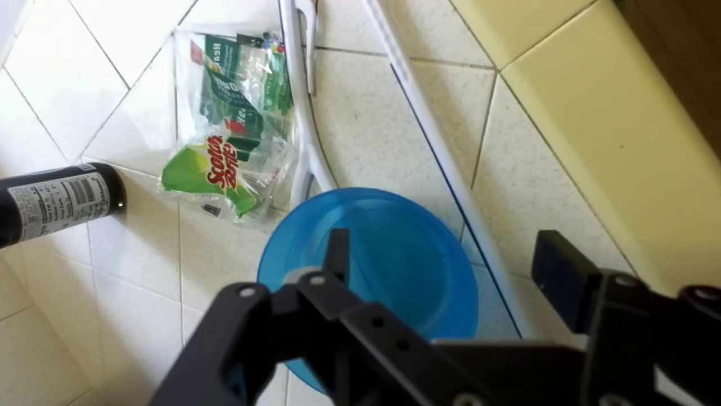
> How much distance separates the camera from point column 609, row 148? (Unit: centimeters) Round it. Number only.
20
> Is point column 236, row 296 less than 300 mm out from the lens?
Yes
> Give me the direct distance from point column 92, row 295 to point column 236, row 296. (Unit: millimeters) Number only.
357
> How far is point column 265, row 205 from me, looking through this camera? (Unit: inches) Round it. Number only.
11
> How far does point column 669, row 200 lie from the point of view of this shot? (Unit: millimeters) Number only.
192
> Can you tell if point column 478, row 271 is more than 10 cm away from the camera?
Yes
